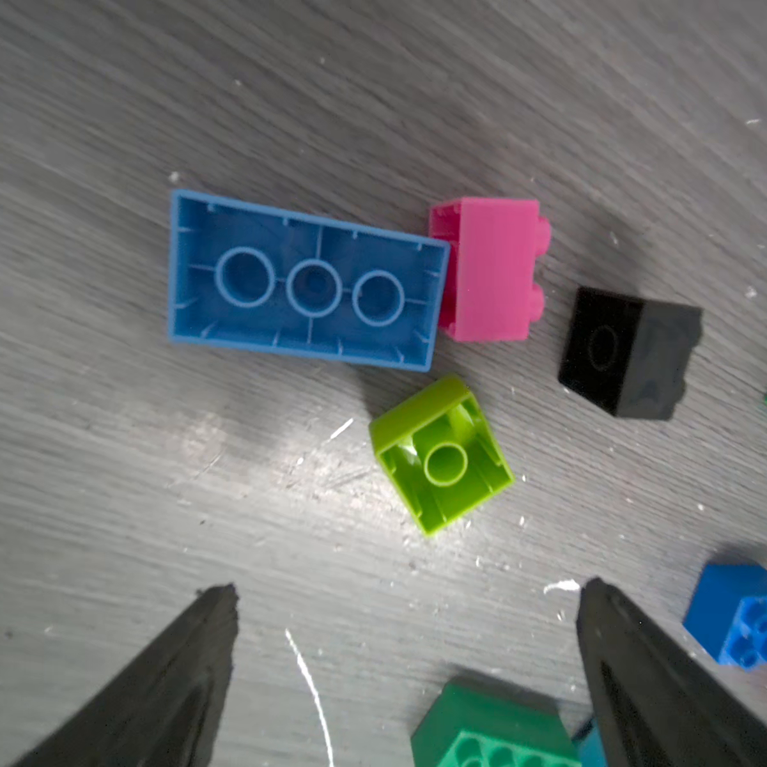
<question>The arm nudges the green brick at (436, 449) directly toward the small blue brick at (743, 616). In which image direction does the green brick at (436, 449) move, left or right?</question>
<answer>right</answer>
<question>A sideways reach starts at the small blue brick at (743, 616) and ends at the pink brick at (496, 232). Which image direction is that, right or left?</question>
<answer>left</answer>
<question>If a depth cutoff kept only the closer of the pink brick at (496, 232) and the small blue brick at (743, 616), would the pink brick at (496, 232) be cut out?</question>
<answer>no</answer>
